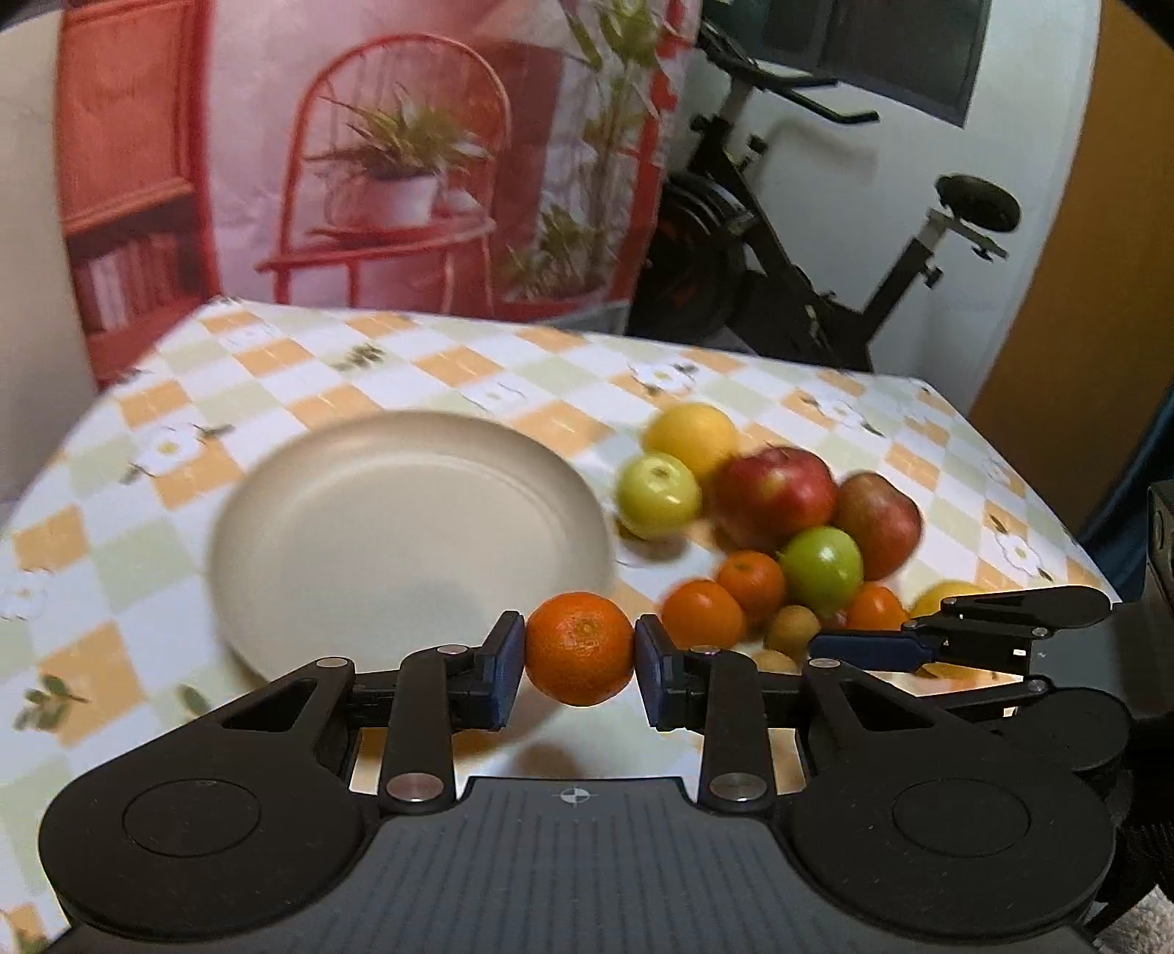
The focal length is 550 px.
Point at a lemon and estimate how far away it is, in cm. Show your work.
Pixel: (698, 435)
Edge pixels: (658, 417), (729, 457)
Apparent span = √((729 − 658)² + (457 − 417)²) = 81 px
True span ≈ 4.9 cm
Depth = focal length × true span ÷ apparent span = 550 × 4.9 ÷ 81 = 33.3 cm
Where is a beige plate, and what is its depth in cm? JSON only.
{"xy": [385, 538], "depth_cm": 26.8}
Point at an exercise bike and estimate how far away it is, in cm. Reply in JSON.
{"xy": [698, 286], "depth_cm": 134.4}
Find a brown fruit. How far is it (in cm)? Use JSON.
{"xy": [874, 511], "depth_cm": 27.5}
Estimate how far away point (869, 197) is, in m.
1.158
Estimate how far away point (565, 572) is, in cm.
26.6
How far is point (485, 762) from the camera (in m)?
0.194
